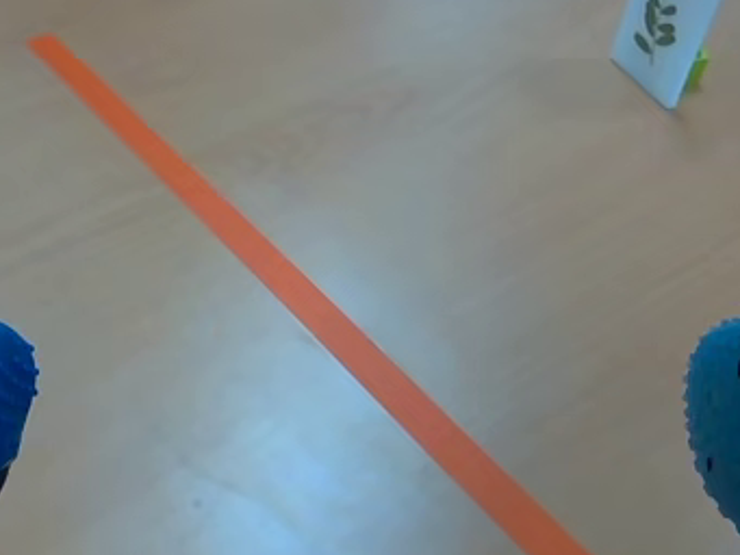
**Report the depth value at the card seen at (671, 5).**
Close to 0.52 m.

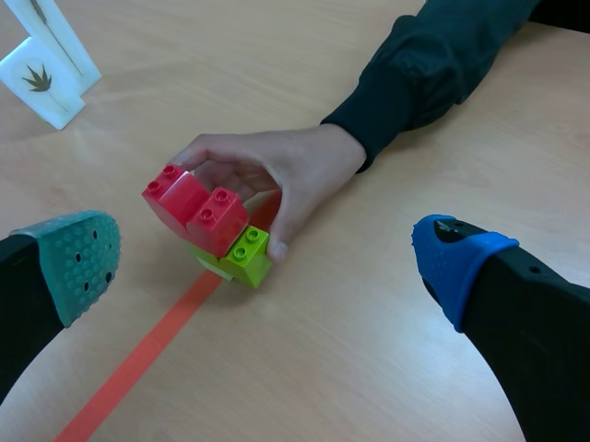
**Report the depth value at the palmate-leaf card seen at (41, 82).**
Close to 0.42 m.

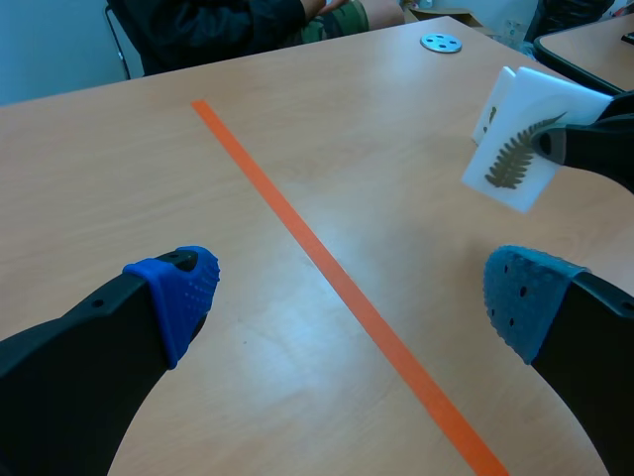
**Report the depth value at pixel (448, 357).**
Close to 0.31 m.

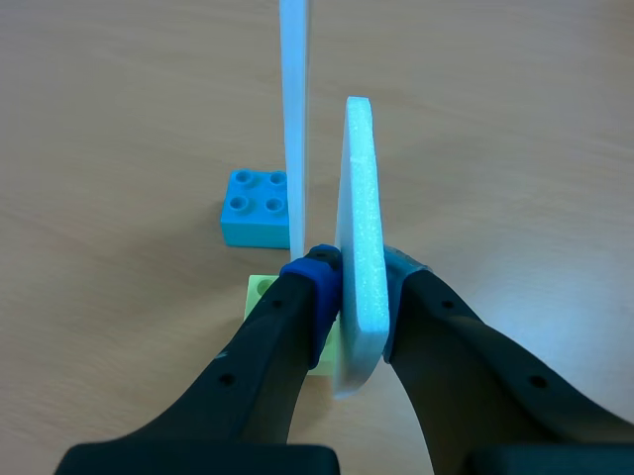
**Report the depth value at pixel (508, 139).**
Close to 0.23 m.

